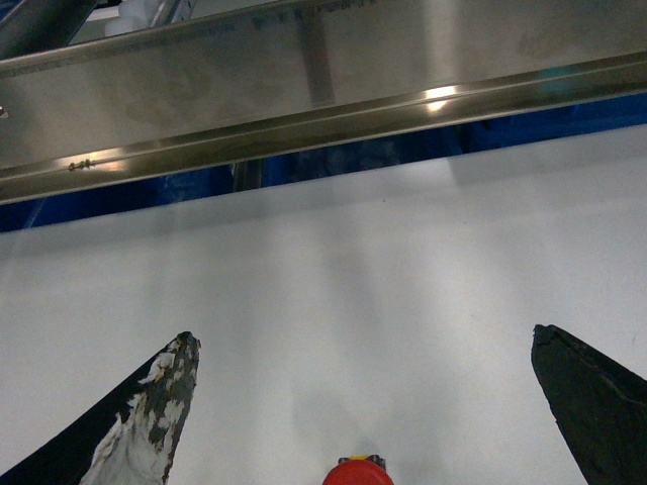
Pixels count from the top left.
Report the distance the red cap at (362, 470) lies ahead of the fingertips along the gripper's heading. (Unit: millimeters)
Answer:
In the gripper's forward direction, the gap from the tips to the red cap at (362, 470) measures 36 mm.
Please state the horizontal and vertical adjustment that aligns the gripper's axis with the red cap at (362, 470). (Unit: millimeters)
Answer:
To center the red cap at (362, 470) on the tool axis, the gripper moves 4 mm right and 117 mm down.
